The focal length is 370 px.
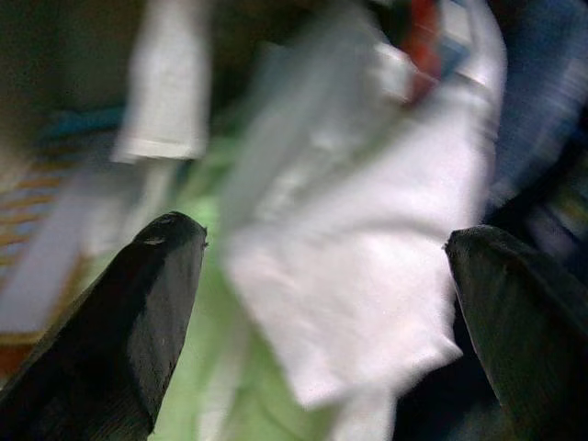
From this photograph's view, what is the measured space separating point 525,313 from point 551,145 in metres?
0.209

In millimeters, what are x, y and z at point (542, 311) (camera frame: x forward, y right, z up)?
(66, 44, -17)

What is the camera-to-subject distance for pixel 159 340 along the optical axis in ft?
0.238

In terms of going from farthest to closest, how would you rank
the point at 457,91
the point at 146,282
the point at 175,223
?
the point at 457,91
the point at 175,223
the point at 146,282

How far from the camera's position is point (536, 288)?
0.221 ft

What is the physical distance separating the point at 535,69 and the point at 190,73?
0.249m

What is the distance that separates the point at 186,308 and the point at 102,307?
0.099 feet

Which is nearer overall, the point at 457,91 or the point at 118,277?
the point at 118,277

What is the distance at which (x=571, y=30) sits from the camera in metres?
0.232

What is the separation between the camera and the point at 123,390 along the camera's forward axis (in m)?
0.062

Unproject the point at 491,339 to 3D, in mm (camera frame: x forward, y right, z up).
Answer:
(85, 45, -28)

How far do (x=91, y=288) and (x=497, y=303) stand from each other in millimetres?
82

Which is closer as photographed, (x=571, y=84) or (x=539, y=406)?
(x=539, y=406)

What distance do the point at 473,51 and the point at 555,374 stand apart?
0.214 meters

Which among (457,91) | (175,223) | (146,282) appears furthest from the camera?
(457,91)

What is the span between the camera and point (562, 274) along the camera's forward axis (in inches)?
2.76

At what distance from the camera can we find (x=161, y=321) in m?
0.072

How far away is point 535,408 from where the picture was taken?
0.070 metres

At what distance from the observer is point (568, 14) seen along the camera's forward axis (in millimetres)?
236

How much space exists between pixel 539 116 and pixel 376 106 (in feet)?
0.335

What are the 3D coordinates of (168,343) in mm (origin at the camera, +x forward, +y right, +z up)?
(78, -27, -26)

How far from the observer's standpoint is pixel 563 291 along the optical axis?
0.216ft

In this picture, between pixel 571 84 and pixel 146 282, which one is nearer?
pixel 146 282
